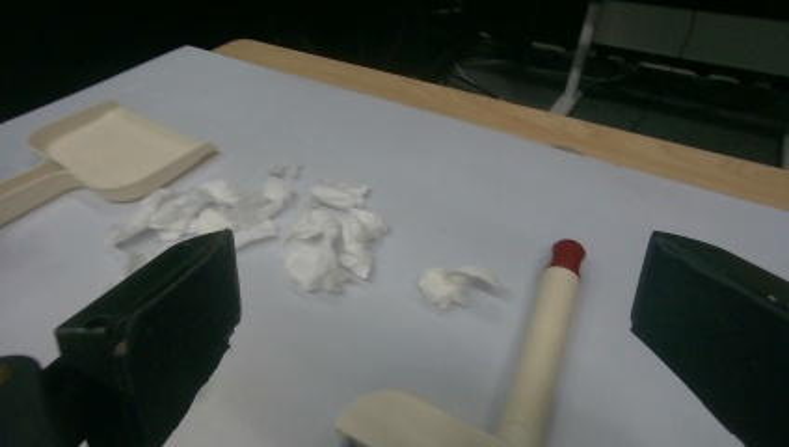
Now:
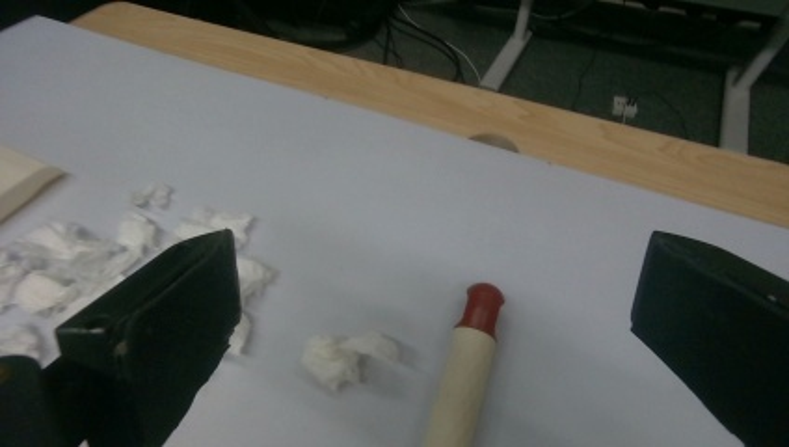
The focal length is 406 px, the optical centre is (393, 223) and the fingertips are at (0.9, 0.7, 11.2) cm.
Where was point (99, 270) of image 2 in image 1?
[252, 214]
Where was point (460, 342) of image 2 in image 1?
[552, 277]
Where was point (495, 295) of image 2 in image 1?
[578, 248]
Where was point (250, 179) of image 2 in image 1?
[364, 161]
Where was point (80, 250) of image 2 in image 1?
[238, 199]
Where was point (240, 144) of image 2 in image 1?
[355, 137]
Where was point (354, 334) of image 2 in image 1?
[461, 265]
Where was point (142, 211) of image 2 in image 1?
[279, 179]
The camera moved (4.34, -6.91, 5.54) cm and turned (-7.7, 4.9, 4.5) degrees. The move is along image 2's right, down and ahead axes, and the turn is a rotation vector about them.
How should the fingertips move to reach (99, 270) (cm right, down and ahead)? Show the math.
Match in image 1: (252, 214)
Lens distortion: small
Without the rotation = (252, 214) rotated by (7.7, -4.9, -4.5) degrees = (208, 171)
Disparity in x = 208 - 99 = 109 px
Pixels from centre = 208 - 393 = -185 px
Depth = (focal length * move right - pixels from centre * move ahead) / disparity = (406 * 4.34 - (-185) * 5.54) / 109 = (1762.04 - (-1024.9)) / 109 = 2786.94 / 109 = 25.6 cm
Right of the camera ~ -18.8 cm
Down from the camera ~ 3.0 cm
Offset = (right, down, depth) - fingertips = (-18.8, 3.0, 25.6) - (0.9, 0.7, 11.2) = (-19.7, 2.3, 14.4) cm
Would the fingertips close on that exact spot? no
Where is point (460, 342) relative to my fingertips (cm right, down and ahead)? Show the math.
Match in image 1: (552, 277)
Lens distortion: small
Without the rotation = (552, 277) rotated by (7.7, -4.9, -4.5) degrees = (514, 211)
Disparity in y = 211 - 342 = -131 px
Pixels from centre = 211 - 223 = -12 px
Depth = (focal length * move down - pixels from centre * move ahead) / disparity = (406 * (-6.91) - (-12) * 5.54) / (-131) = (-2805.46 - (-66.48)) / (-131) = -2738.98 / (-131) = 20.9 cm
Right of the camera = (x - centre x) * depth / focal length = (460 - 393) * 20.9 / 406 = 3.4 cm
Down from the camera = (y - centre y) * depth / focal length = (342 - 223) * 20.9 / 406 = 6.1 cm
Offset = (right, down, depth) - fingertips = (3.4, 6.1, 20.9) - (0.9, 0.7, 11.2) = (2.5, 5.4, 9.7) cm
Would the fingertips close on that exact spot? no
